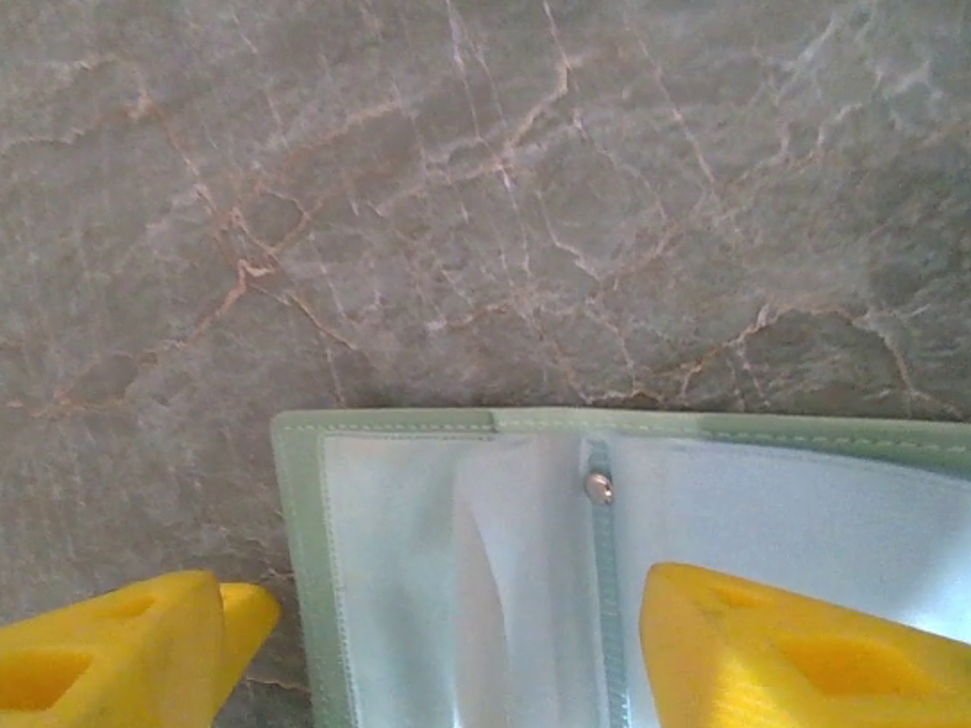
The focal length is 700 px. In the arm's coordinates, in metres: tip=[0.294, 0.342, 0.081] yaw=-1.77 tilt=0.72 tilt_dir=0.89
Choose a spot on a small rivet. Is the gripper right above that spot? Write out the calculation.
Small rivet: at (598, 487)
Spot straight below the gripper: (609, 476)
Error right in the picture ≈ -0.003 m
Error up in the picture ≈ -0.003 m
Picture right, in the arm's axes = (cos(yaw), sin(yaw)) = (cos(-1.77), sin(-1.77)) = (-0.198, -0.980)
Picture up, in the arm's axes = (-sin(yaw), cos(yaw)) = (0.980, -0.198)
Move = error right × picture right + error up × picture up = -0.003 × (-0.198, -0.980) + (-0.003) × (0.980, -0.198) = (-0.002, 0.004) m
Goal = tip + move = (0.294, 0.342) + (-0.002, 0.004) = (0.292, 0.346) m
Distance to move = √((-0.002)² + 0.004²) = 0.004 m
Lined up (within 0.02 m)? 0.004 < 0.02, so yes
